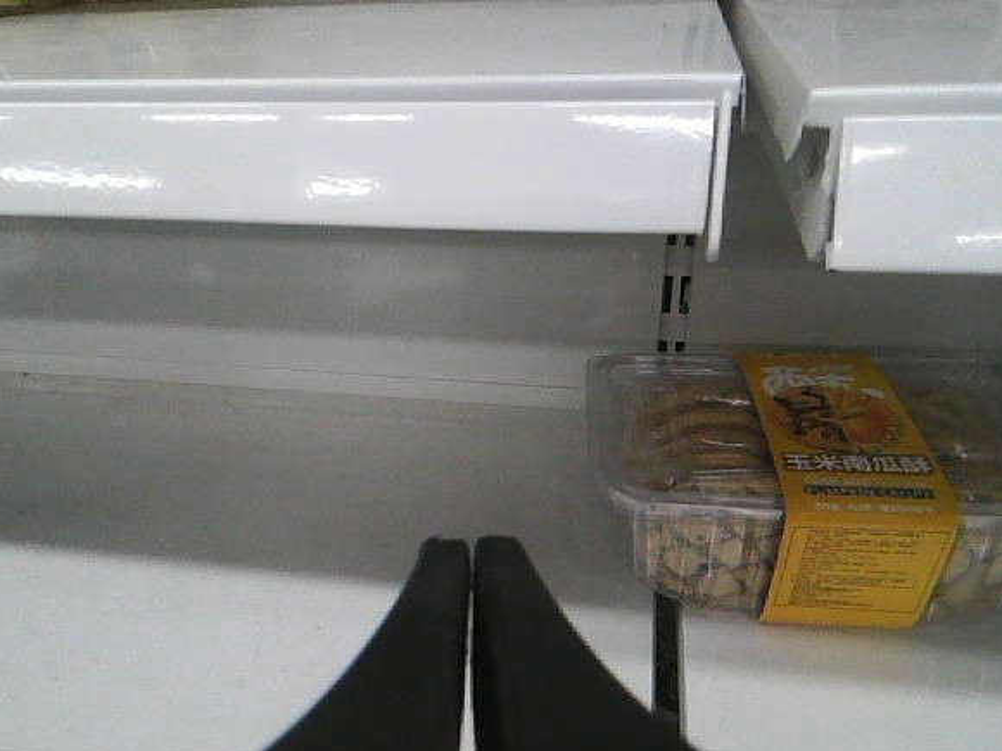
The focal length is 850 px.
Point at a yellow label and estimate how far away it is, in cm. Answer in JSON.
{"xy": [816, 492], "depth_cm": 39.5}
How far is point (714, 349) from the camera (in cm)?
59.7
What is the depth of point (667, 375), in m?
0.505
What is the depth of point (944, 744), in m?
0.379
